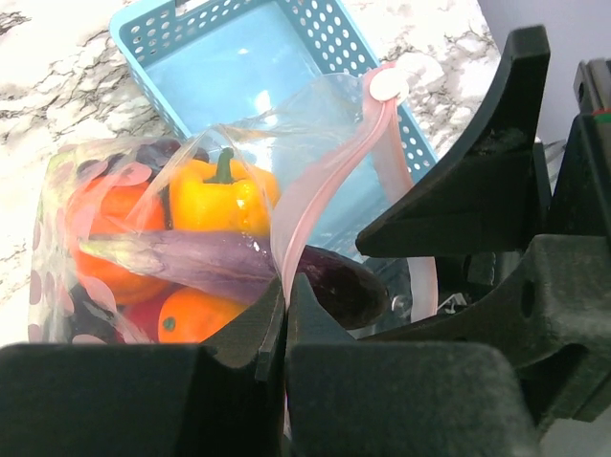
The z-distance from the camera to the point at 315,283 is 8.0 inches.
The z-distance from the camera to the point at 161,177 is 8.7 inches.
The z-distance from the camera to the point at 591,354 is 2.6 inches.
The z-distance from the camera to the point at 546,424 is 3.9 inches.
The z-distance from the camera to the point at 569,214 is 3.9 inches.
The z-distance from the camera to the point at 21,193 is 13.5 inches.
